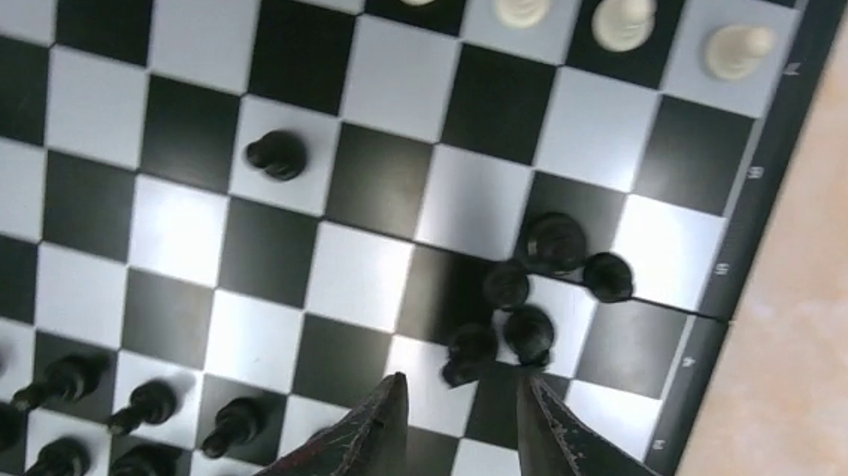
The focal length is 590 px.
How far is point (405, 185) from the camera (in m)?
0.19
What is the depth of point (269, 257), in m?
0.20
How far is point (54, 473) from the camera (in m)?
0.20
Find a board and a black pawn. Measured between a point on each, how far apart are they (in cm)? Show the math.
Board: pixel (154, 257), depth: about 19.8 cm
Black pawn: pixel (279, 154), depth: about 17.4 cm
Difference across the image: about 5.8 cm
Depth difference = 19.8 - 17.4 = 2.4 cm
Distance = sqrt(difference across the image^2 + depth difference^2) = sqrt(5.8^2 + 2.4^2) = 6.3 cm
